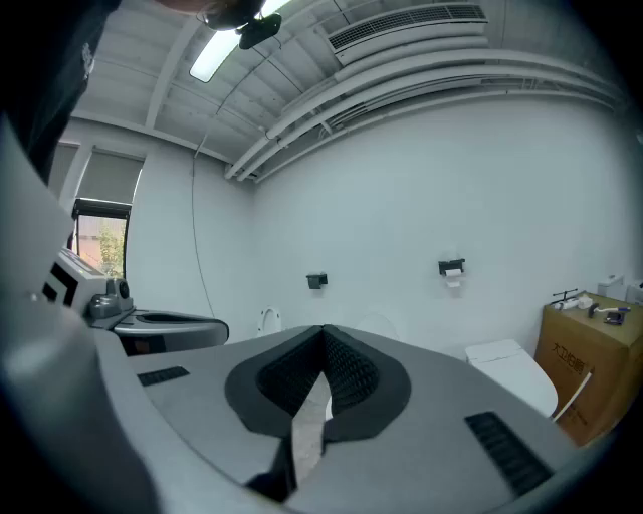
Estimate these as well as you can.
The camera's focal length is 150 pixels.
Query: What's the 3D distance the spot at <362, 156> to the spot at <366, 158> in m?
Result: 0.05 m.
Query: Now find how far the spot at <224, 299> is from the spot at <207, 245>. I need it in m.
Result: 0.71 m.
Query: Please estimate how far the spot at <360, 183> lies from the spot at <388, 155>. I need it in m.
Result: 0.36 m.
Query: Next: the spot at <207, 245> or the spot at <403, 216>, which is closer to the camera?
Result: The spot at <403, 216>.
Query: If I'm looking through this camera, how far away is the spot at <360, 183> in m?
Result: 1.29 m.
Query: closest to cam between the spot at <366, 158> and the spot at <224, 299>?
Result: The spot at <366, 158>.
